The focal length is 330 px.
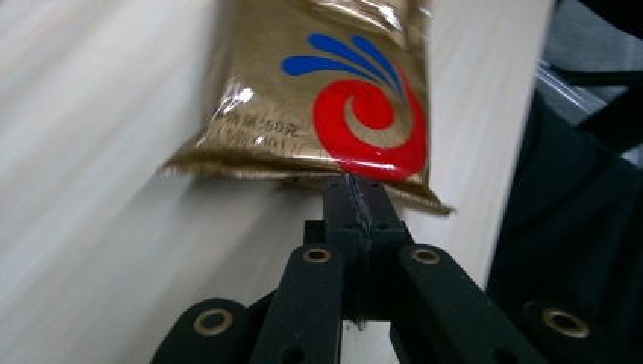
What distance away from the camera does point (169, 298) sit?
103 mm

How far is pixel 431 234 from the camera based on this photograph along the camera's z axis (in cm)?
13.6

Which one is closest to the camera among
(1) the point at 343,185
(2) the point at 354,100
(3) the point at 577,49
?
(1) the point at 343,185

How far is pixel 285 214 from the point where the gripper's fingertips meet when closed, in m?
0.024

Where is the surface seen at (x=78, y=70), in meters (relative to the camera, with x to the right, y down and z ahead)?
(-0.086, -0.040, 0.116)

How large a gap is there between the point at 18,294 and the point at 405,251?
0.355 ft

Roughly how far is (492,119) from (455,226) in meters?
0.063

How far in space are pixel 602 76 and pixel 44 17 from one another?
5.023 ft

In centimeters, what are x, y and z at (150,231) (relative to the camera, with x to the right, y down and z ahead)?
(-5.6, 1.6, 10.7)

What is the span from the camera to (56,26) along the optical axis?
0.118 meters

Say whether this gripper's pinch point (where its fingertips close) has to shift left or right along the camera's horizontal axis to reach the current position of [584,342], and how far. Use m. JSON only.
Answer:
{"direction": "right", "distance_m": 0.031}

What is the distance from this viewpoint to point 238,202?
118 millimetres

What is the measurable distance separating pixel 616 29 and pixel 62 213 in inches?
79.11

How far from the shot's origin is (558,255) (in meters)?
0.220

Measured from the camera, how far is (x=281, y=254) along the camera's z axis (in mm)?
116

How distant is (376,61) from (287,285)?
0.097 metres

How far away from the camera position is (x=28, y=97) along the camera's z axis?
0.109m

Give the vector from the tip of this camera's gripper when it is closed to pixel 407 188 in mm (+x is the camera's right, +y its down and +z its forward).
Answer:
(17, -5, -13)

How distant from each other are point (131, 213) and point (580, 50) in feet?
5.614

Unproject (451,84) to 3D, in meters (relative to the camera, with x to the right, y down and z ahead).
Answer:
(0.064, -0.049, 0.163)

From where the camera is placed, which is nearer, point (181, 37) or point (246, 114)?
point (246, 114)

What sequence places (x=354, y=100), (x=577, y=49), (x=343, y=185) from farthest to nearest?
1. (x=577, y=49)
2. (x=354, y=100)
3. (x=343, y=185)

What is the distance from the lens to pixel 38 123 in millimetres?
107

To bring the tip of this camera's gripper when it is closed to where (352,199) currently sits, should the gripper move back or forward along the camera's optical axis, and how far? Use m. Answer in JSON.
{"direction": "back", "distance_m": 0.026}

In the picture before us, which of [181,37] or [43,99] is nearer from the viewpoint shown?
[43,99]

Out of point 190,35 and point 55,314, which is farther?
point 190,35

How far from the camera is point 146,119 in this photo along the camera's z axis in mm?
117
